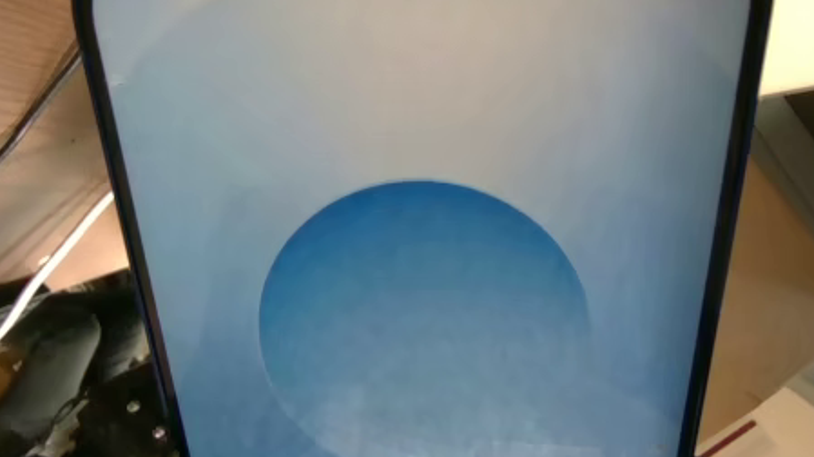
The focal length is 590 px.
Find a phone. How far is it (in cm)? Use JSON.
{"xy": [425, 133], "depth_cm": 7.1}
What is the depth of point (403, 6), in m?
0.066
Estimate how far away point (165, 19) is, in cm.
6.8
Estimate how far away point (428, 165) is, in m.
0.072
